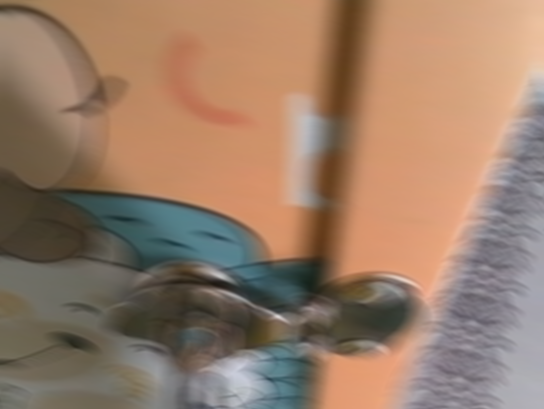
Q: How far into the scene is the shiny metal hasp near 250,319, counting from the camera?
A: Its depth is about 8.0 cm.
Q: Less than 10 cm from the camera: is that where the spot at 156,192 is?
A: Yes.
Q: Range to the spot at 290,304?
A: 8.4 cm or so.
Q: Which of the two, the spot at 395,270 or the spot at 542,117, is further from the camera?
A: Probably the spot at 542,117.
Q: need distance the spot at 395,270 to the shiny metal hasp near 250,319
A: Looks like 1.8 cm.
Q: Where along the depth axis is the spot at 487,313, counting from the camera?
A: About 70.1 cm.
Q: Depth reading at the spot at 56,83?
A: The camera is 5.4 cm from the spot at 56,83.
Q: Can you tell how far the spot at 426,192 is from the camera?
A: It's roughly 6.3 cm from the lens.
